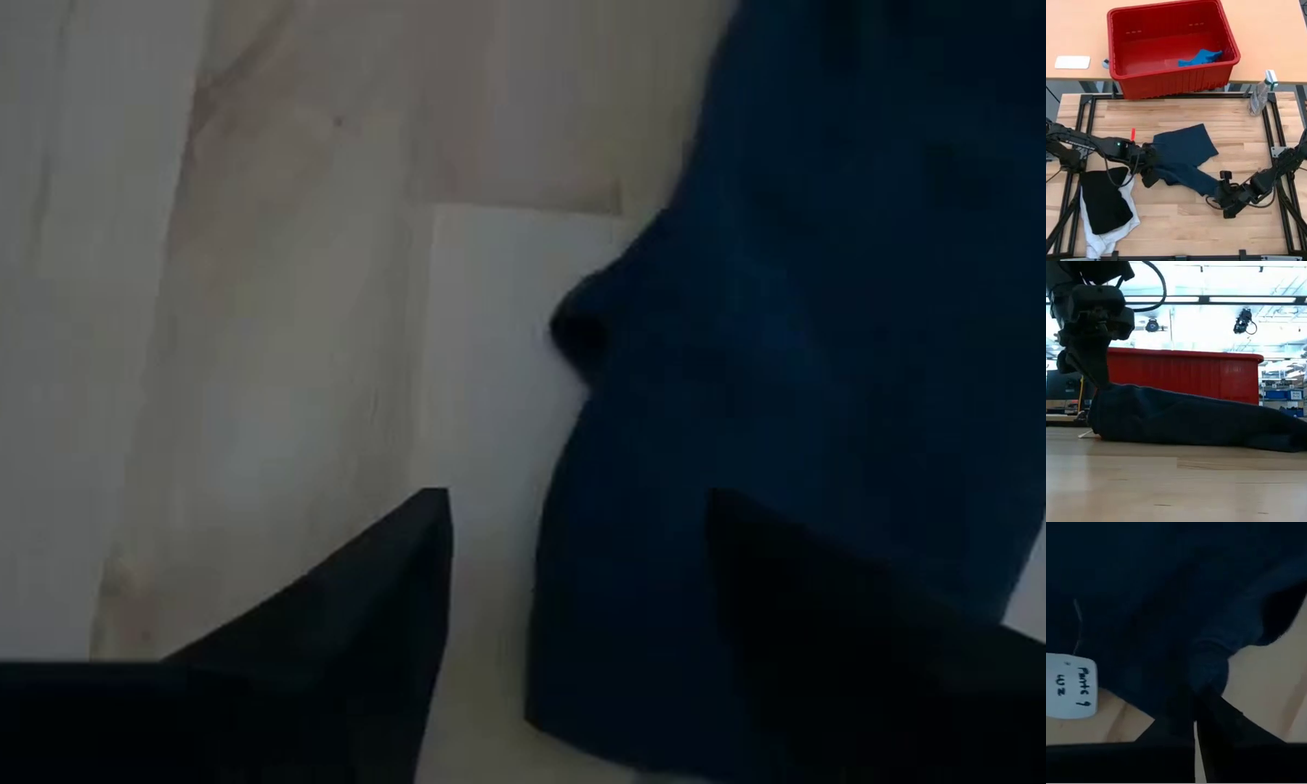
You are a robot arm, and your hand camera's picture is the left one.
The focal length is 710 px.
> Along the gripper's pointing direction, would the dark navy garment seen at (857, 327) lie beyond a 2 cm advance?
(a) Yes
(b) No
a
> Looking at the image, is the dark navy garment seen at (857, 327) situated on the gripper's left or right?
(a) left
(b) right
b
